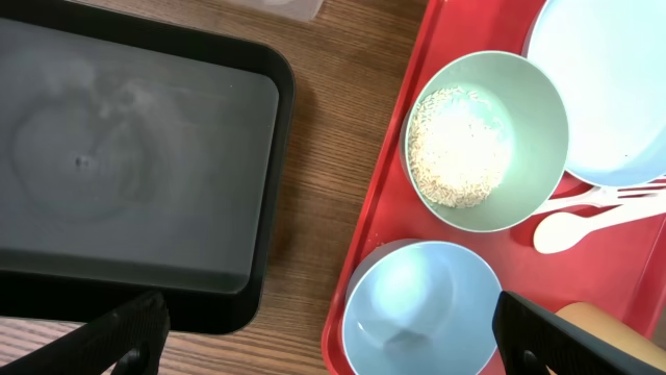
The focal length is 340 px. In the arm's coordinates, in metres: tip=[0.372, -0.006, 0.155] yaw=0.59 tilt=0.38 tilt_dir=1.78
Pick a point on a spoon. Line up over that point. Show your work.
Spoon: pixel (565, 227)
Spot straight below the gripper: (300, 208)
Gap right in the image ≈ 0.224 m
Gap up in the image ≈ -0.018 m
Image right, in the arm's axes = (cos(yaw), sin(yaw)) = (cos(0.59), sin(0.59)) = (0.831, 0.556)
Image up, in the arm's axes = (-sin(yaw), cos(yaw)) = (-0.556, 0.831)
Move = gap right · image right + gap up · image up = 0.224 · (0.831, 0.556) + (-0.018) · (-0.556, 0.831) = (0.196, 0.110) m
New position = tip + move = (0.372, -0.006) + (0.196, 0.110) = (0.568, 0.104) m
Length of the move = √(0.196² + 0.110²) = 0.225 m
Lined up already (within 0.02 m)? 0.225 ≥ 0.02, so no
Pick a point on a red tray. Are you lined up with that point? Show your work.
Red tray: pixel (607, 274)
Spot straight below the gripper: (300, 208)
Gap right in the image ≈ 0.282 m
Gap up in the image ≈ -0.065 m
Image right, in the arm's axes = (cos(yaw), sin(yaw)) = (cos(0.59), sin(0.59)) = (0.831, 0.556)
Image up, in the arm's axes = (-sin(yaw), cos(yaw)) = (-0.556, 0.831)
Move = gap right · image right + gap up · image up = 0.282 · (0.831, 0.556) + (-0.065) · (-0.556, 0.831) = (0.270, 0.103) m
New position = tip + move = (0.372, -0.006) + (0.270, 0.103) = (0.642, 0.097) m
Length of the move = √(0.270² + 0.103²) = 0.289 m
Lined up (within 0.02 m)? 0.289 ≥ 0.02, so no
